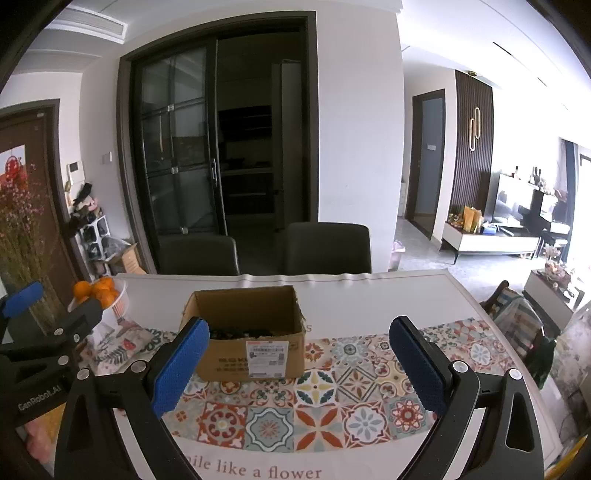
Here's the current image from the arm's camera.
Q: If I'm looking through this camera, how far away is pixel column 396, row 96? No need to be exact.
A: Approx. 119 cm
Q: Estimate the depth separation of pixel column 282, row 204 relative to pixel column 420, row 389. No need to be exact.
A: Approx. 173 cm
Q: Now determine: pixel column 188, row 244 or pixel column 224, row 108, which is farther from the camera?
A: Pixel column 224, row 108
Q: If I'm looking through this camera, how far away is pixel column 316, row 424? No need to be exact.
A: Approx. 35 cm
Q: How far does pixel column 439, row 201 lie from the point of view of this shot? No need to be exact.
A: Approx. 254 cm
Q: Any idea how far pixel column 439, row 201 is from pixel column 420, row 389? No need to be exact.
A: Approx. 315 cm
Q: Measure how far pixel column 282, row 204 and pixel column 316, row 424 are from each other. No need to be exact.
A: Approx. 163 cm
